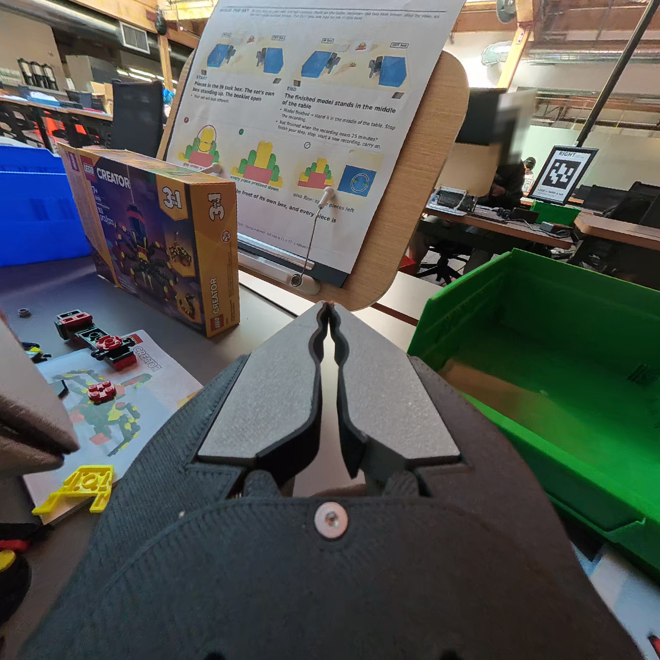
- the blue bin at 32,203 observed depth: 31.3 cm
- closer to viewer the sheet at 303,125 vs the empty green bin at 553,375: The sheet
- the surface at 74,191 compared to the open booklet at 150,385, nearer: The open booklet at 150,385
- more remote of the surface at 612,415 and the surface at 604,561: The surface at 612,415
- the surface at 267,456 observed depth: 6.4 cm
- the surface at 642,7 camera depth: 369.8 cm
